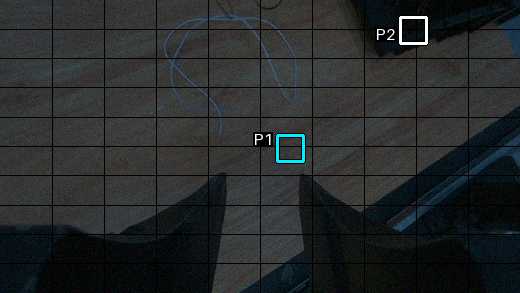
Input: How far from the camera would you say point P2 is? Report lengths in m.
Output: 0.391 m
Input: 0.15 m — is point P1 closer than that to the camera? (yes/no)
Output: no
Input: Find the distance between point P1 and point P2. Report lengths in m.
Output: 0.274 m
